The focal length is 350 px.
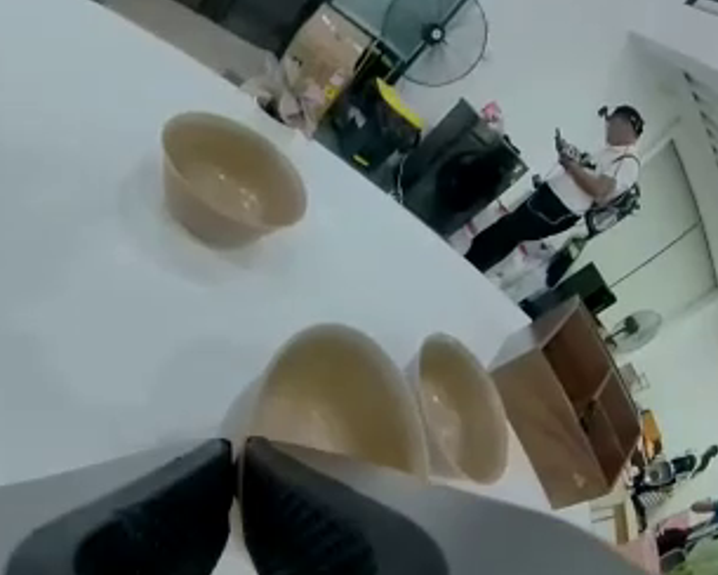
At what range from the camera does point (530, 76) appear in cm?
339.9

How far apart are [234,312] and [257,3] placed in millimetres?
4071

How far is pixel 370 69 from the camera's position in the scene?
11.518ft

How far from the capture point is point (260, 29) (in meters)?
3.188

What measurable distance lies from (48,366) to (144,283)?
9.7 centimetres

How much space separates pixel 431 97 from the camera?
3552 mm

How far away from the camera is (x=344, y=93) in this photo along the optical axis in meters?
3.295

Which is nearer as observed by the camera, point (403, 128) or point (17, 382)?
point (17, 382)

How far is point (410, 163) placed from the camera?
11.344ft

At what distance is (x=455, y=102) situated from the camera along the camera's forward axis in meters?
3.577

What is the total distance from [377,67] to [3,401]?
13.607 feet

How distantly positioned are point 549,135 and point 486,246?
1.926 metres

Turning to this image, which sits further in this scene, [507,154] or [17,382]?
[507,154]

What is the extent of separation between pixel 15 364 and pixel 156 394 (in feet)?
0.317

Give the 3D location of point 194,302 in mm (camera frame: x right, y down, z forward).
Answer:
(-130, 14, 266)

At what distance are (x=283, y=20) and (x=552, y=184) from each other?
295.9 cm

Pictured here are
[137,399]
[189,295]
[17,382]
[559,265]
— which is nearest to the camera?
[17,382]

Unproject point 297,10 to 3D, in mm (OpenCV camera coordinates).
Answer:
(-445, -2829, 3092)

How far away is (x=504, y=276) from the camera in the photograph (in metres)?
3.891

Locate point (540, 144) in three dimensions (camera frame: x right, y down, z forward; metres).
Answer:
(2.115, -1.542, 3.961)

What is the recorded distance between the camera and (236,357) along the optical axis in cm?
27.4

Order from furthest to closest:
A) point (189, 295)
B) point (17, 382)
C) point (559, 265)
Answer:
point (559, 265)
point (189, 295)
point (17, 382)
